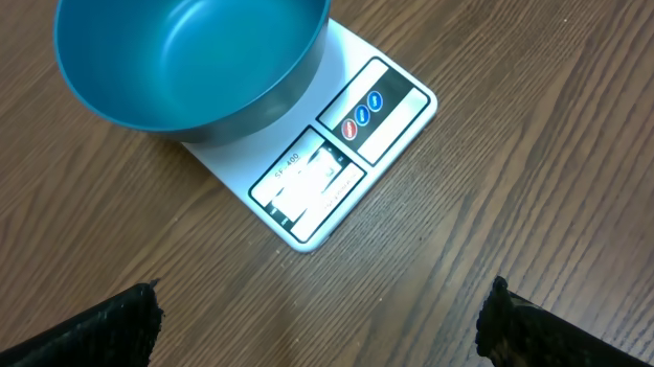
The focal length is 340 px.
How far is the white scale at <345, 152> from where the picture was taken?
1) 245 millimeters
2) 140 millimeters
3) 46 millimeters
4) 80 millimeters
1
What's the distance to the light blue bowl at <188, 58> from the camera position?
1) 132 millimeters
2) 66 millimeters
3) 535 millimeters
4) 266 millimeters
4
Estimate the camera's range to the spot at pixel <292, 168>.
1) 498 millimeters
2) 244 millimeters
2
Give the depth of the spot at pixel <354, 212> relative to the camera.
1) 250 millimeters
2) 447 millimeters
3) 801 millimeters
1
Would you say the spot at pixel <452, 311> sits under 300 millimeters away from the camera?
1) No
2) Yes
2
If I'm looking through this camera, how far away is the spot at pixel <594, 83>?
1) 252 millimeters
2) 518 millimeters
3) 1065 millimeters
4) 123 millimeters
1
